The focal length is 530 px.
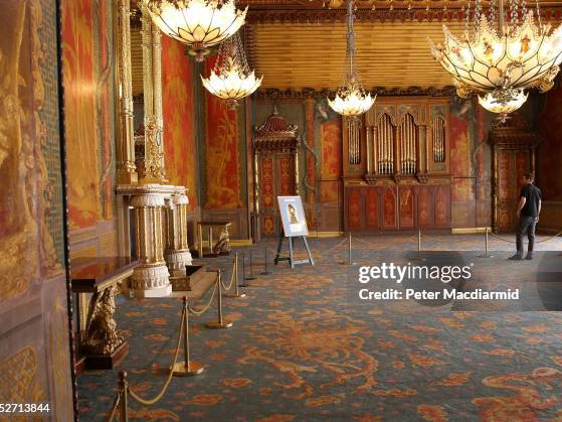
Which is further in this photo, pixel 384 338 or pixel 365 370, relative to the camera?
pixel 384 338

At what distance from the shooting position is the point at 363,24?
1344 centimetres

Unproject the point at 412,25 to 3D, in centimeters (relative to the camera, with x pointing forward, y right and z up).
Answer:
(1351, 338, 474)

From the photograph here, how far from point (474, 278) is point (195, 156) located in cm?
795

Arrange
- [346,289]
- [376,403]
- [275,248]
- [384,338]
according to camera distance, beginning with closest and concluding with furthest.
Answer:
[376,403] < [384,338] < [346,289] < [275,248]

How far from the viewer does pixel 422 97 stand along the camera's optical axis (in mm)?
15653

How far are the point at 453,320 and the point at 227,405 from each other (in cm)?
301

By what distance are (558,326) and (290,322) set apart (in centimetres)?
267

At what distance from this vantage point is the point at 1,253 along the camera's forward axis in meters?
1.85

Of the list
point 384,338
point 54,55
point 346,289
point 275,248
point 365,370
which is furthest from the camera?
point 275,248

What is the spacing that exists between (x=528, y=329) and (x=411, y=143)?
1118 centimetres

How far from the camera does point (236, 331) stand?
525cm

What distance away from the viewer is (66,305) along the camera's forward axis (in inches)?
90.7

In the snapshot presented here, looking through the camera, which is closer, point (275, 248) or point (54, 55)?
point (54, 55)

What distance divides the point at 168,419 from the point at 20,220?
5.85 feet

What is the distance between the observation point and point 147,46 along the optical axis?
27.9 ft

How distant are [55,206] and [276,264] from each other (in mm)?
7766

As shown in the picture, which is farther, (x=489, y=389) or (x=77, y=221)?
(x=77, y=221)

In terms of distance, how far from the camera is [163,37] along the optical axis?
9.99 m

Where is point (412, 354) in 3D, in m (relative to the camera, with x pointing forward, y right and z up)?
(4.41, 1.10, -1.20)

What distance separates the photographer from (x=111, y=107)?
6913 millimetres

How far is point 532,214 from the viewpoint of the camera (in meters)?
9.48

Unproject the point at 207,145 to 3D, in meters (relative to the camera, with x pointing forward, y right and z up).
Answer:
(14.14, -1.95, 1.74)
